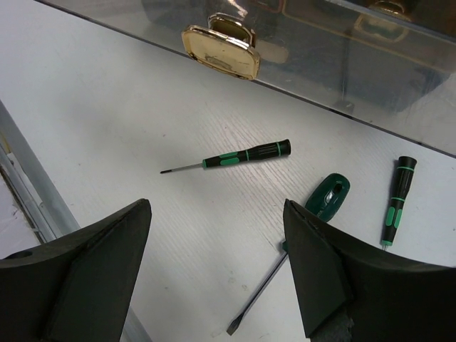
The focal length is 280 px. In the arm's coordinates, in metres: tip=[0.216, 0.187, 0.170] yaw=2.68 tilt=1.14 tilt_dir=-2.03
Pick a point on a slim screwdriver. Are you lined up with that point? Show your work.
Slim screwdriver: pixel (245, 154)
Where the gripper would land if lowered straight down: (222, 226)
Gap right in the image ≈ 0.024 m
Gap up in the image ≈ 0.077 m
Image right, in the arm's axes = (cos(yaw), sin(yaw)) = (cos(2.68), sin(2.68)) = (-0.895, 0.445)
Image up, in the arm's axes = (-sin(yaw), cos(yaw)) = (-0.445, -0.895)
Move = gap right × image right + gap up × image up = 0.024 × (-0.895, 0.445) + 0.077 × (-0.445, -0.895) = (-0.056, -0.058) m
New position = tip + move = (0.216, 0.187) + (-0.056, -0.058) = (0.160, 0.129) m
Distance to move = √((-0.056)² + (-0.058)²) = 0.081 m
Lined up (within 0.02 m)? 0.081 ≥ 0.02, so no
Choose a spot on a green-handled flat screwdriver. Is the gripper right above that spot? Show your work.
Green-handled flat screwdriver: pixel (326, 197)
Where the gripper would land if lowered straight down: (222, 226)
Gap right in the image ≈ 0.106 m
Gap up in the image ≈ 0.028 m
Image right, in the arm's axes = (cos(yaw), sin(yaw)) = (cos(2.68), sin(2.68)) = (-0.895, 0.445)
Image up, in the arm's axes = (-sin(yaw), cos(yaw)) = (-0.445, -0.895)
Move = gap right × image right + gap up × image up = 0.106 × (-0.895, 0.445) + 0.028 × (-0.445, -0.895) = (-0.107, 0.022) m
New position = tip + move = (0.216, 0.187) + (-0.107, 0.022) = (0.109, 0.209) m
Distance to move = √((-0.107)² + 0.022²) = 0.109 m
Lined up (within 0.02 m)? 0.109 ≥ 0.02, so no
